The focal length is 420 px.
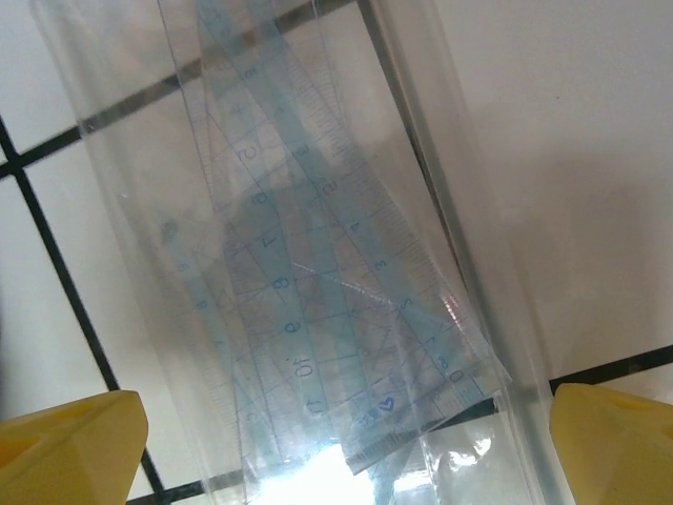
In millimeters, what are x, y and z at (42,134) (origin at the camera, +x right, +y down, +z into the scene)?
(-77, -32, 108)

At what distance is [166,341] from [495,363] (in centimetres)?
8.4

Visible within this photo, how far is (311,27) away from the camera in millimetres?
94

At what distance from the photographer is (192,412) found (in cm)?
11.2

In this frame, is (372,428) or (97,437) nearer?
(97,437)

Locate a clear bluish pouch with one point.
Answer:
(315, 263)

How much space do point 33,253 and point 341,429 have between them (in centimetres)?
9.6

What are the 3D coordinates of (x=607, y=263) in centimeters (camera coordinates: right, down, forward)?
(6.0, 0.1, 9.1)

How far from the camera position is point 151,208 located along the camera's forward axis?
0.11 m

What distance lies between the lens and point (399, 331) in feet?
0.33

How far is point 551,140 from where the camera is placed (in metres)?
0.09

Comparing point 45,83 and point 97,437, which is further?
point 45,83

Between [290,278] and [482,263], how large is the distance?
0.04 meters

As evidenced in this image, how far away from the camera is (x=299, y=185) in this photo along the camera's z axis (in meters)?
0.10

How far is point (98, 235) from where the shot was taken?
0.360 ft

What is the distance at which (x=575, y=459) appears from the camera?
84 millimetres

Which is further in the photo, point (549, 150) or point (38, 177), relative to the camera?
point (38, 177)
